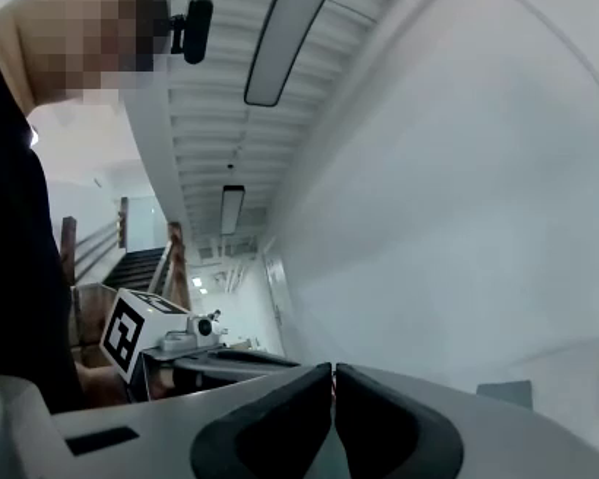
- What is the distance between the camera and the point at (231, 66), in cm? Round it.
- Around 127 centimetres
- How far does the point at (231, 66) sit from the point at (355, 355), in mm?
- Around 2351 millimetres
